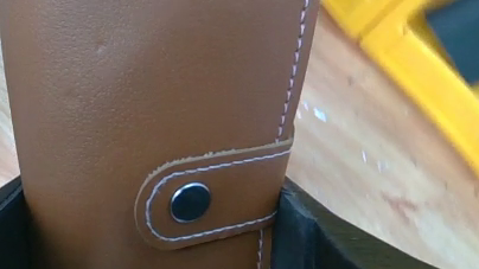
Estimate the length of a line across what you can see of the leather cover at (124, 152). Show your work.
Actual size ≈ 6.2 cm
Edge pixels: (17, 146), (286, 161)
Size in pixels = sqrt((286 - 17)^2 + (161 - 146)^2) = 269 px
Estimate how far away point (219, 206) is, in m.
0.116
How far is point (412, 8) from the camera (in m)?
0.277
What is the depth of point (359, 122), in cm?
32.7
